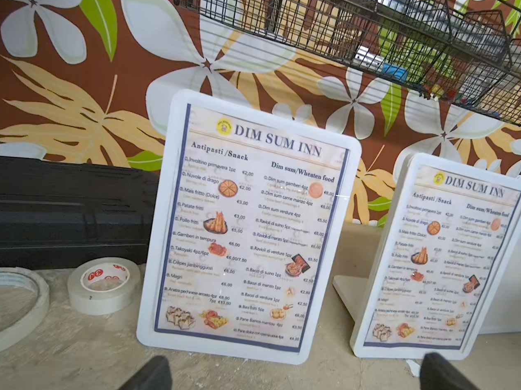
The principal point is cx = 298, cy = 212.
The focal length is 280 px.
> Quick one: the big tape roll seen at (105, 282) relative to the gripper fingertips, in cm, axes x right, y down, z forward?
[-21.3, 2.1, 21.0]
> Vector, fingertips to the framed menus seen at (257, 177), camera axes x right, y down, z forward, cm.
[-3.7, -8.1, 15.4]
